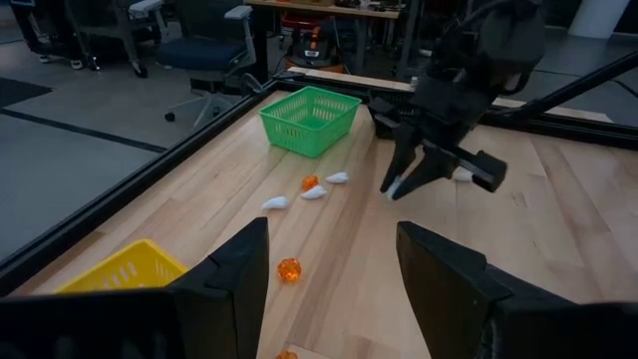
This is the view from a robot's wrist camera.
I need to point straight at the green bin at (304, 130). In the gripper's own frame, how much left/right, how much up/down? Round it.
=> 0.04 meters to the left, 0.03 meters down
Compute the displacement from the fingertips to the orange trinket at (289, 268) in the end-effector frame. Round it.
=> 0.04 meters to the left, 0.13 meters down, 0.17 meters forward
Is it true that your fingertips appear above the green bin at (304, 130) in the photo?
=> No
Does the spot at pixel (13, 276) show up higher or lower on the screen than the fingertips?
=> Lower
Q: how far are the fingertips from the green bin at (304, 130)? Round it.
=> About 0.37 meters
